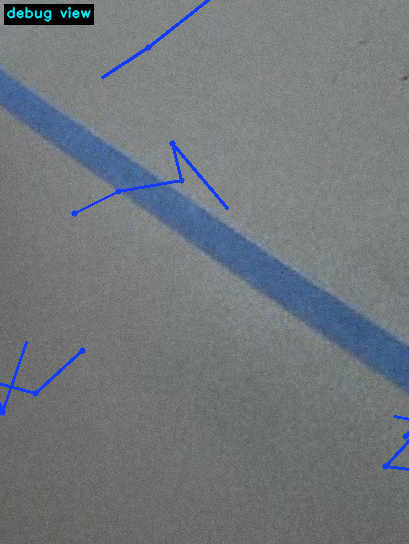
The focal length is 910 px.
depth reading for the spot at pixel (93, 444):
8.9 in
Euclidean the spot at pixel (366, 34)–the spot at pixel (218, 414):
5.2 in
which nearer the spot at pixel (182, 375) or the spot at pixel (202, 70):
The spot at pixel (182, 375)
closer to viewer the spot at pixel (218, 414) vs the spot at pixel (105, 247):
The spot at pixel (218, 414)
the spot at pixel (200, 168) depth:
10.6 in
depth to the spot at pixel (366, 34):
11.0 in
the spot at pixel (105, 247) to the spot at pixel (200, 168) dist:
1.4 in
